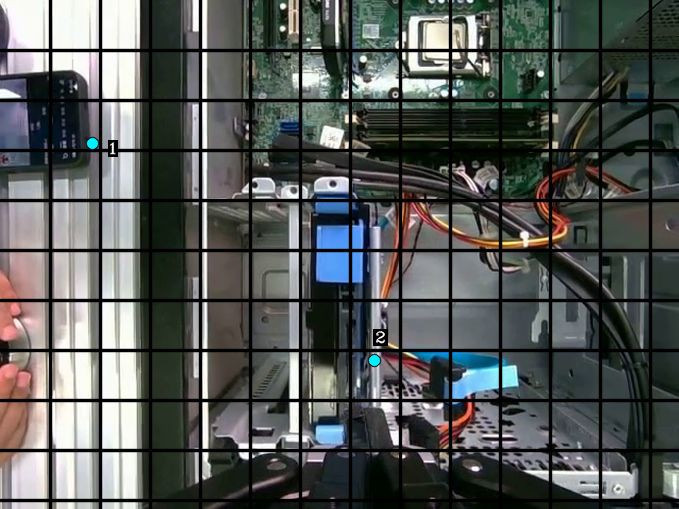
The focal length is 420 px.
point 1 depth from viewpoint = 35.2 cm
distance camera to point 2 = 20.2 cm
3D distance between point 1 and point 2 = 30.8 cm
